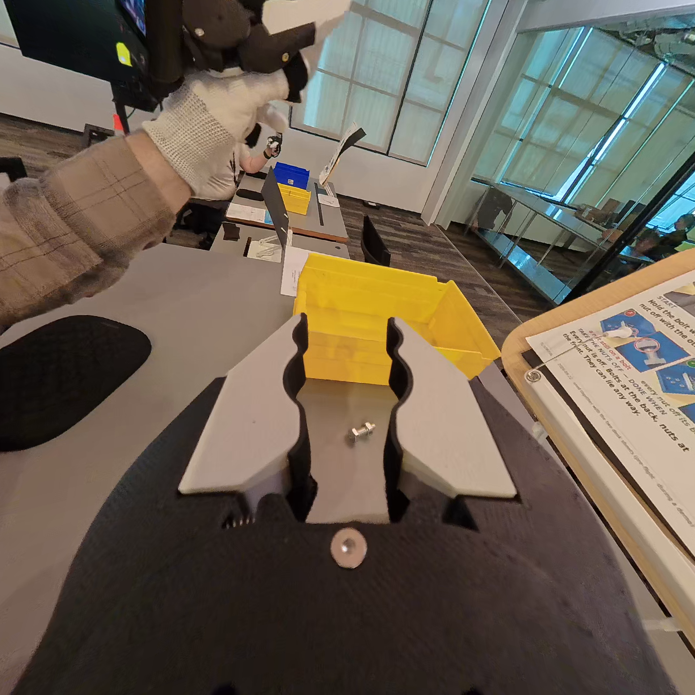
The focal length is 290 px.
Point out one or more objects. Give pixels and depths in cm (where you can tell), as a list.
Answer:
- printed instruction sheet [616,376]: 25.0 cm
- grey table [195,338]: 43.7 cm
- yellow bin [379,319]

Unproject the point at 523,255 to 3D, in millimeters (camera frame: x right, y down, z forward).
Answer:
(2720, -1417, 4504)

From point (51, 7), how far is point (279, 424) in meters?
4.25

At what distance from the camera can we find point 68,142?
12.128 ft

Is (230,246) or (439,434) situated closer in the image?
(439,434)

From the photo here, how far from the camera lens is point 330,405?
1.346 feet

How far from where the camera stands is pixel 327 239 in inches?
75.68

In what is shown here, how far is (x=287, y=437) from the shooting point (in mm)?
74

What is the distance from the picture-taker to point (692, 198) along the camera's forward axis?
3623mm

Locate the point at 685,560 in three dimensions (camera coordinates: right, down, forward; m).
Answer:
(0.194, 0.122, 0.167)

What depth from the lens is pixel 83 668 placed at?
0.04m

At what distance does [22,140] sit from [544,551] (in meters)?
5.65

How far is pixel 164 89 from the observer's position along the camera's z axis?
0.23 metres

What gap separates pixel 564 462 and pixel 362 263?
0.46m

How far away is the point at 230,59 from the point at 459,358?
39.3 cm

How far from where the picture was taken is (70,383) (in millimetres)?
322

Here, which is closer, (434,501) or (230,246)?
(434,501)

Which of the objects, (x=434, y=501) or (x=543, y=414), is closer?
(x=434, y=501)
